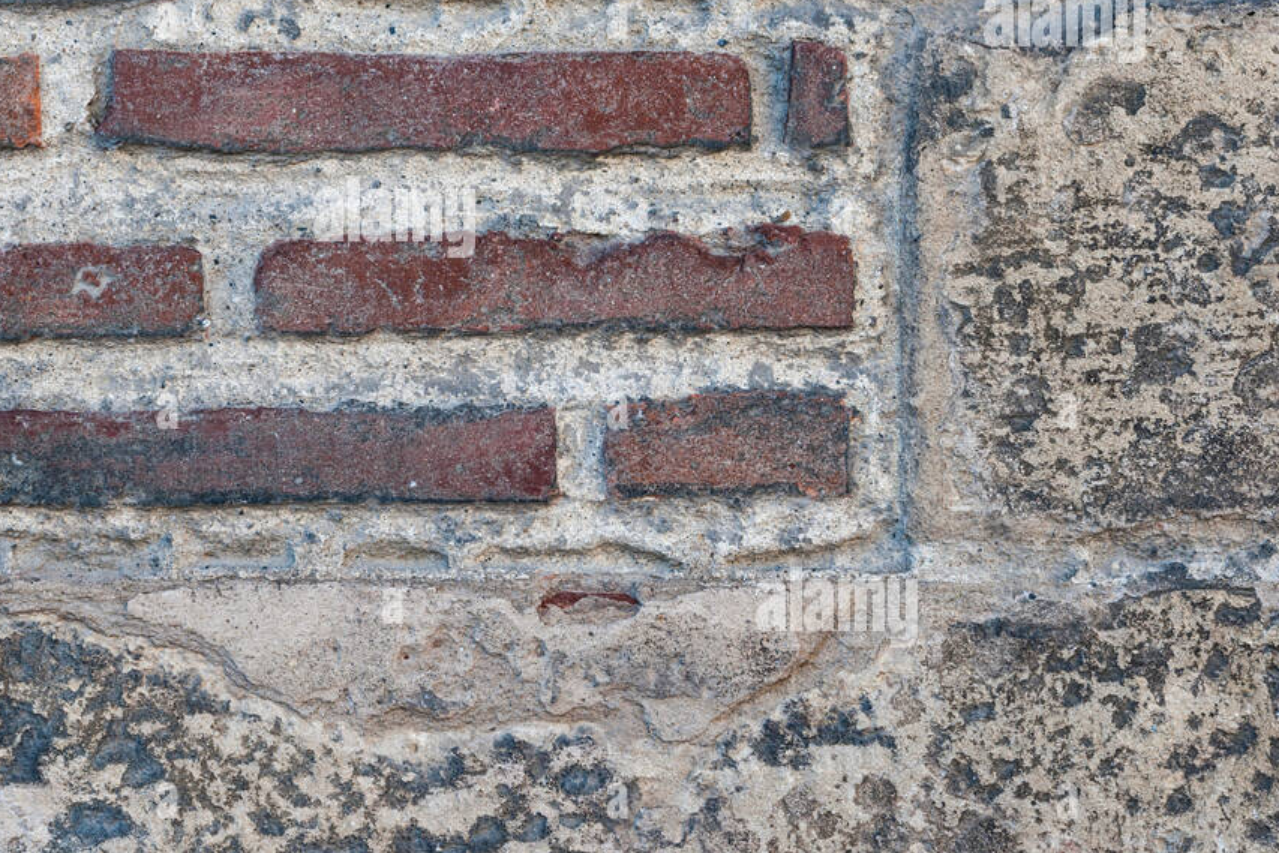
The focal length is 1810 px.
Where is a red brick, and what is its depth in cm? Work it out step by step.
Pixel: (426, 102)
Edge pixels: (110, 102), (747, 102)
Span in the image = 747 - 110 = 637 px
Physical span ≈ 27.0 cm
Depth = focal length × physical span / span in the image = 1810 × 27.0 / 637 = 76.7 cm
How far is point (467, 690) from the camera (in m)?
0.775
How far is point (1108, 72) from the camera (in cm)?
76.6
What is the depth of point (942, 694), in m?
0.768
